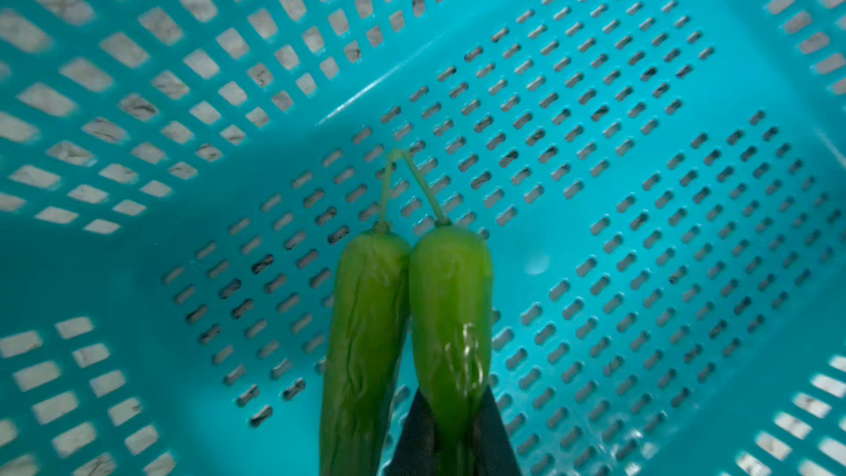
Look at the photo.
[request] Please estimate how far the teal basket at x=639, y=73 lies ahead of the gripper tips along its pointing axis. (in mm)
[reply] 100 mm.
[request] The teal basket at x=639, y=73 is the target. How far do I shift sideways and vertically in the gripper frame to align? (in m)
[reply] Right: 0.089 m, then up: 0.068 m.
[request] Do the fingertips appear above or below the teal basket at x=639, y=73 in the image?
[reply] Below.
